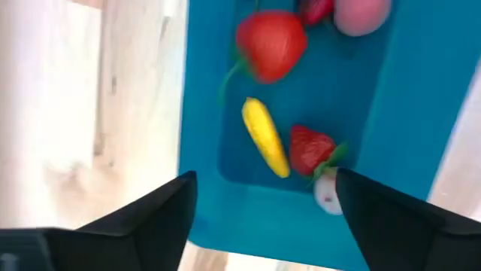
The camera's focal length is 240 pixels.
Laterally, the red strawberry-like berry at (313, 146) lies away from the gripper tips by 3.5 cm right.
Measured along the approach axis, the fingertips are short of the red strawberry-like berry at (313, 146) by 5.1 cm.
